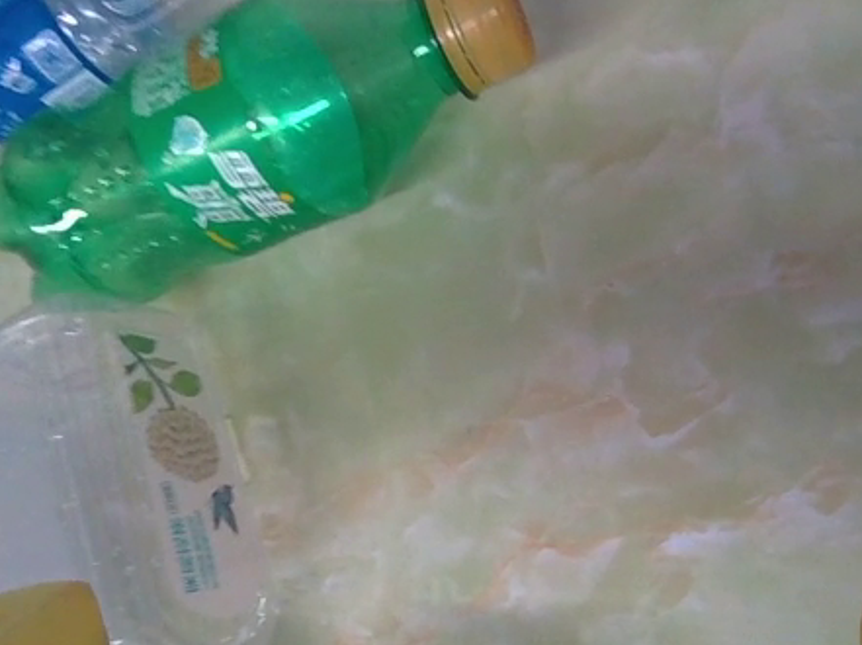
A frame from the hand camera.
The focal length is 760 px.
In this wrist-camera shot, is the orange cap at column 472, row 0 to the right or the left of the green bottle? Right
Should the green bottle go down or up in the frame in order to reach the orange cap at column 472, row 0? Up
